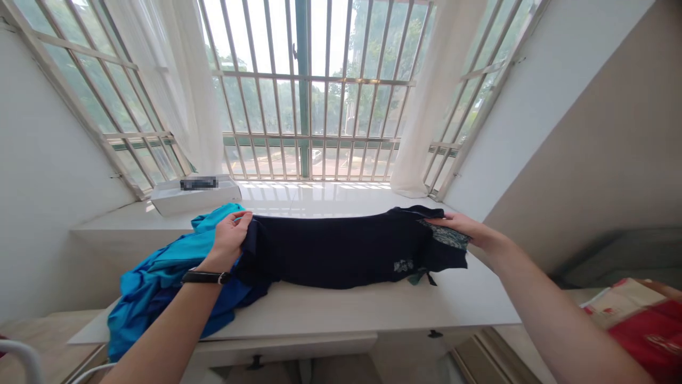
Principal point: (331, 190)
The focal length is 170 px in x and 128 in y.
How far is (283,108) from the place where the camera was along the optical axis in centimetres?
105.2

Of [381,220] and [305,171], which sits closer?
[381,220]

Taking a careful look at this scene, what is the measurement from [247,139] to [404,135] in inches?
41.77

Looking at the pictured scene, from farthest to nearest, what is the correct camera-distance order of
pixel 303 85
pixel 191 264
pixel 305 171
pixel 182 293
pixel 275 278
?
pixel 305 171, pixel 303 85, pixel 275 278, pixel 191 264, pixel 182 293

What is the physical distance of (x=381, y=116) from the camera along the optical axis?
1074mm

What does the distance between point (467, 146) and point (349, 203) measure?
2.929 feet

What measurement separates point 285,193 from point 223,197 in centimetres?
52.0

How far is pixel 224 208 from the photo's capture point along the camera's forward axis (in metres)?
0.54

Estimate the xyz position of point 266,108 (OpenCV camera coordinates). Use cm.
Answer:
(-40.6, -67.7, 102.6)

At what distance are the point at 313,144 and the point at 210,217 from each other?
904 mm

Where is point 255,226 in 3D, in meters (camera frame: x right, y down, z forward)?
(-0.174, 0.108, 0.376)

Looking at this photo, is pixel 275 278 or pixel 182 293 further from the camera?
pixel 275 278

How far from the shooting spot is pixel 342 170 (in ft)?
4.25

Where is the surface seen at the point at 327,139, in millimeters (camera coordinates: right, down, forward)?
(-34, -477, 1157)

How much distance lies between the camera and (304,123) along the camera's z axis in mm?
1124

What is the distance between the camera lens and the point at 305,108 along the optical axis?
3.464ft

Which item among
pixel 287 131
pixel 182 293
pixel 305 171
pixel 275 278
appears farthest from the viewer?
pixel 305 171

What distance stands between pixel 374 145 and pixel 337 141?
272 millimetres

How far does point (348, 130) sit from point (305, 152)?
1.207 ft

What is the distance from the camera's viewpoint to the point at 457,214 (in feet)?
1.23

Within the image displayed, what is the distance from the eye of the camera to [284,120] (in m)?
1.13

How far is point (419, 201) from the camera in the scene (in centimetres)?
109.1

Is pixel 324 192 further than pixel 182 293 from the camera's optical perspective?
Yes
